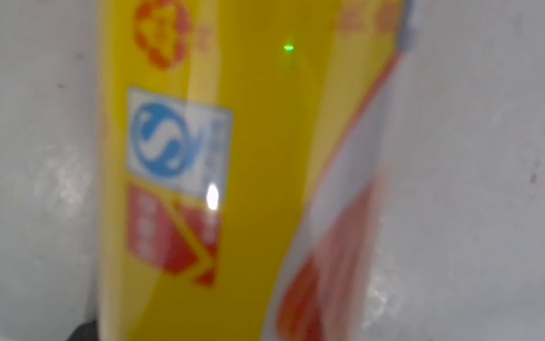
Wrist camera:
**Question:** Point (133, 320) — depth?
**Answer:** I'd say 6.7 cm.

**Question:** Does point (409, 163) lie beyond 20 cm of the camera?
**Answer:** no

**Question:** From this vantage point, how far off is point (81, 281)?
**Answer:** I'd estimate 9.1 cm.

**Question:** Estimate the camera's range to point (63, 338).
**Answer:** 9.6 cm, roughly.

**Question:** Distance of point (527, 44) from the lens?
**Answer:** Looks like 8.1 cm.

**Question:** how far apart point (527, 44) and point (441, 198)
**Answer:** Just about 3.1 cm.

